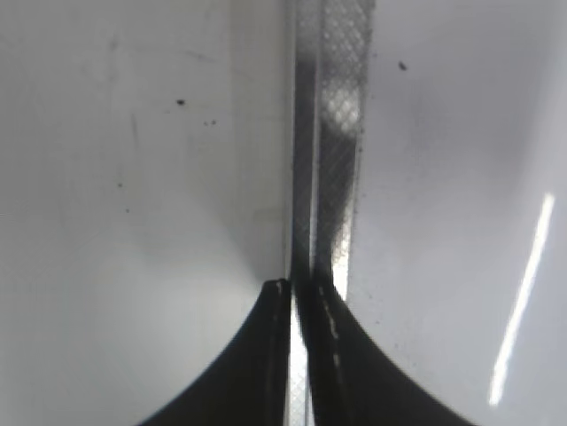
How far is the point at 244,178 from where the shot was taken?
4.44 inches

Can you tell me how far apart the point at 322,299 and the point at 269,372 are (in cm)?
3.3

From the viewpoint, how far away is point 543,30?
10.1cm

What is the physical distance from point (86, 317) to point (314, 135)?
8.2 cm

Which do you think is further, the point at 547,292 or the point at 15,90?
the point at 547,292

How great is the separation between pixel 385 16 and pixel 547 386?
0.134 meters

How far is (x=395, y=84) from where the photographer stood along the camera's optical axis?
105mm

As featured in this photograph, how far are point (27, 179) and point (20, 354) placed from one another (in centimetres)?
5.6

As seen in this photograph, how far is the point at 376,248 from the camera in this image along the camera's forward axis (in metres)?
0.122

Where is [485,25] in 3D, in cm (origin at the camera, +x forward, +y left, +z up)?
(9.9, -4.6, 3.9)

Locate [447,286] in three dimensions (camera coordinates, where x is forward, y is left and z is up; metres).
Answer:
(0.128, -0.048, -0.026)

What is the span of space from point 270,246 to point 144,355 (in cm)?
5.4

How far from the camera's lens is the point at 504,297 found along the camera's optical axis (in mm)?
132

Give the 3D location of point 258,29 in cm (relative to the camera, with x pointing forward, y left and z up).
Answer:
(9.8, 0.6, 3.8)

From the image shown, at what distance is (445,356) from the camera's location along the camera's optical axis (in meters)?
0.139

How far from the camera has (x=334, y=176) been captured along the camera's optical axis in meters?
0.113

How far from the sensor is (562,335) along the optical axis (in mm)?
139

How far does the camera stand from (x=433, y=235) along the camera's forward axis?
12.1cm

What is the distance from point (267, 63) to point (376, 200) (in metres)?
0.045
